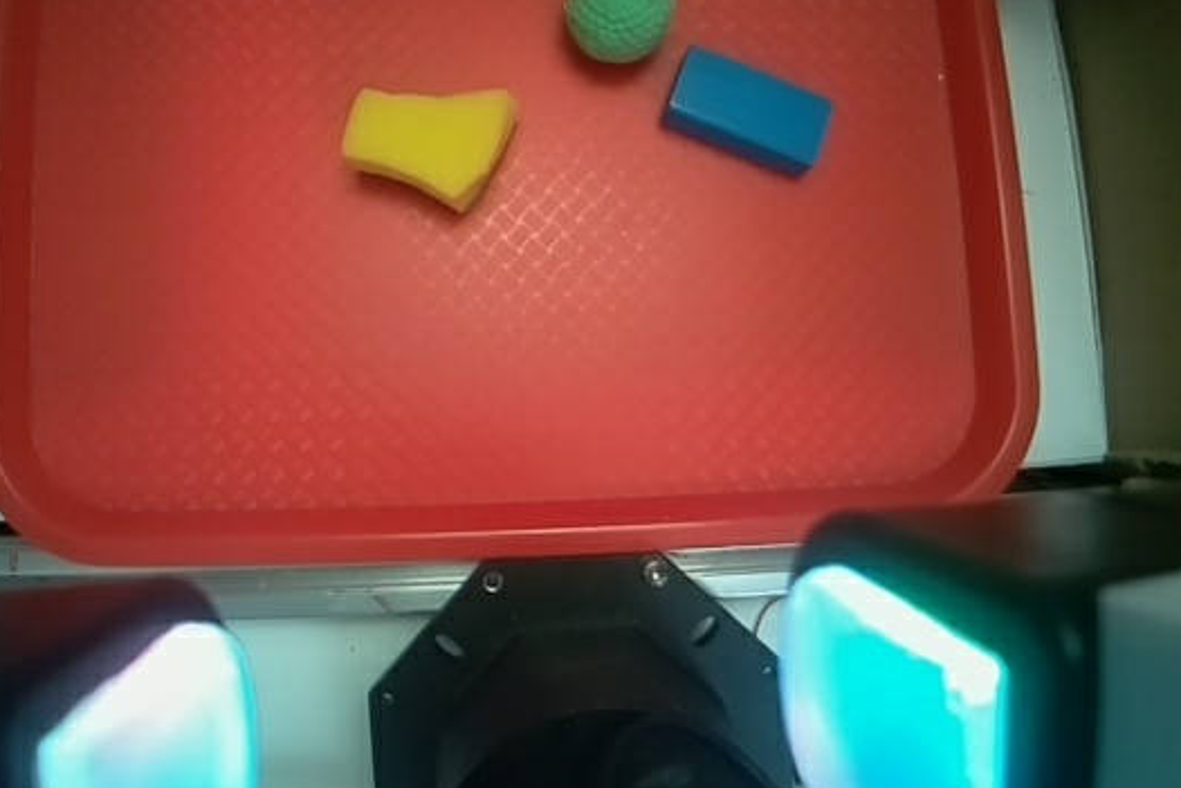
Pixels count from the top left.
| range to the green ball | 26.6cm |
| longest extent of the blue rectangular block | 6.2cm |
| the blue rectangular block grasp width | 3.3cm |
| the red tray z-depth | 29.4cm |
| camera depth of the yellow sponge | 26.9cm |
